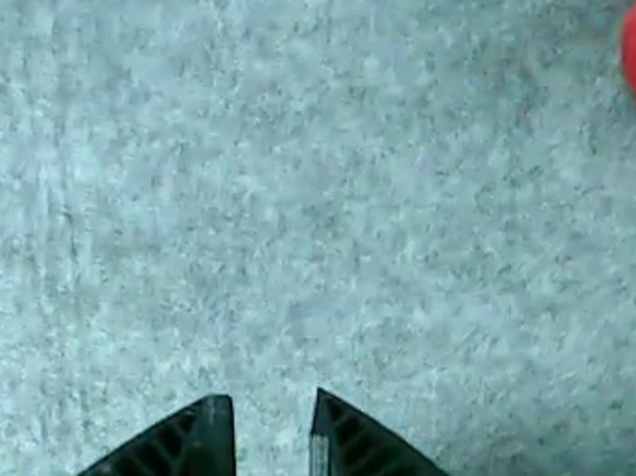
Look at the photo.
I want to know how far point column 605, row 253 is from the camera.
237 mm from the camera.
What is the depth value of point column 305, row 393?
243 mm.
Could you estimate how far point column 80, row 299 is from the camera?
Roughly 235 mm from the viewpoint.
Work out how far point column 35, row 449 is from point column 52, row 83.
Somewhere around 109 mm.
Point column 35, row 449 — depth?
That's 247 mm.
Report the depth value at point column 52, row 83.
Its depth is about 220 mm.
